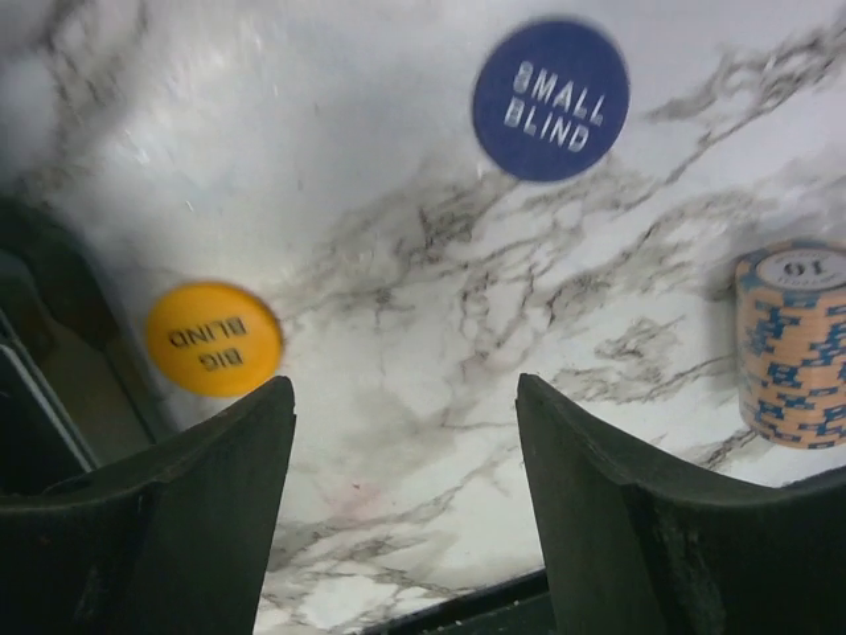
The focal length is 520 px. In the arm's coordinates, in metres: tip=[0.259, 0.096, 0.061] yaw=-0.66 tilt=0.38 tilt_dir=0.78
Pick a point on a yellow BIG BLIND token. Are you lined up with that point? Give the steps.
Yellow BIG BLIND token: pixel (213, 336)
Going straight down, the gripper lands at: (404, 309)
Gap right in the picture ≈ -0.071 m
Gap up in the picture ≈ -0.006 m
Picture right, in the arm's axes = (cos(yaw), sin(yaw)) = (cos(-0.66), sin(-0.66)) = (0.790, -0.613)
Picture up, in the arm's axes = (-sin(yaw), cos(yaw)) = (0.613, 0.790)
Move = gap right × picture right + gap up × picture up = -0.071 × (0.790, -0.613) + (-0.006) × (0.613, 0.790) = (-0.060, 0.039) m
Target = tip + move = (0.259, 0.096) + (-0.060, 0.039) = (0.199, 0.135) m
Length of the move = √((-0.060)² + 0.039²) = 0.072 m
Lined up (within 0.02 m)? 0.072 ≥ 0.02, so no
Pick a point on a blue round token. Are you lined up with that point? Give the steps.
Blue round token: pixel (550, 98)
Going straight down, the gripper lands at: (404, 309)
Gap right in the picture ≈ 0.048 m
Gap up in the picture ≈ 0.072 m
Picture right, in the arm's axes = (cos(yaw), sin(yaw)) = (cos(-0.66), sin(-0.66)) = (0.790, -0.613)
Picture up, in the arm's axes = (-sin(yaw), cos(yaw)) = (0.613, 0.790)
Move = gap right × picture right + gap up × picture up = 0.048 × (0.790, -0.613) + 0.072 × (0.613, 0.790) = (0.082, 0.027) m
Target = tip + move = (0.259, 0.096) + (0.082, 0.027) = (0.341, 0.123) m
Length of the move = √(0.082² + 0.027²) = 0.086 m
Lined up (within 0.02 m)? 0.086 ≥ 0.02, so no
